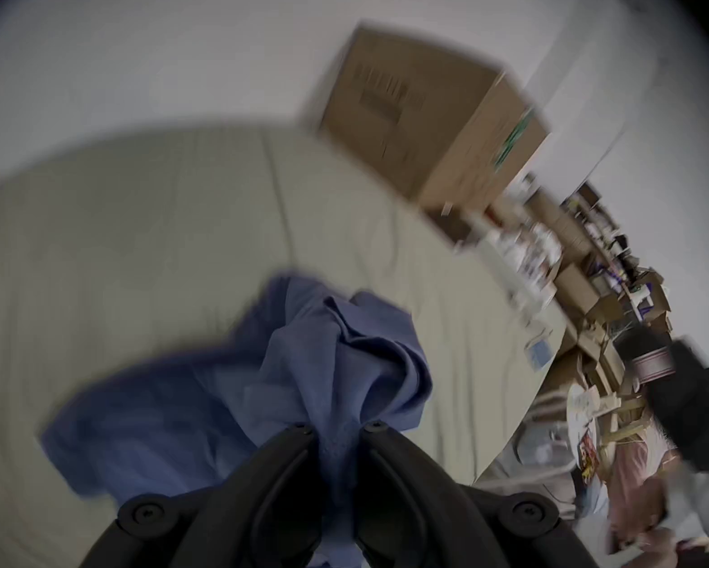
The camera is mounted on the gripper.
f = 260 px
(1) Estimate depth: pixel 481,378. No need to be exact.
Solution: 16 in
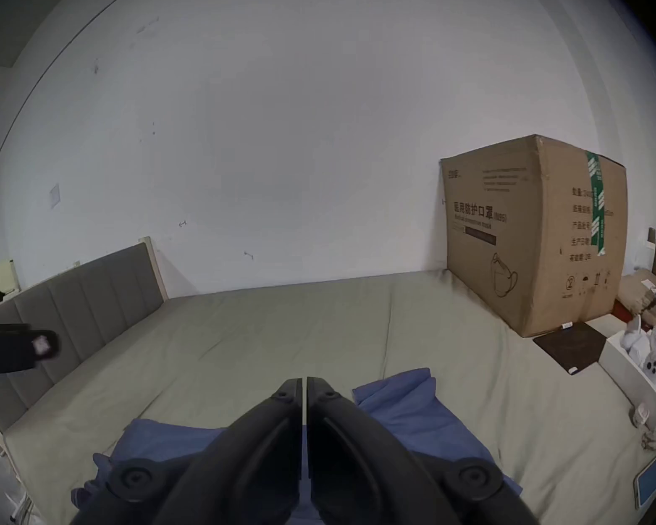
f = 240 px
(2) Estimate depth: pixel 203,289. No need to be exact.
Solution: 46 in
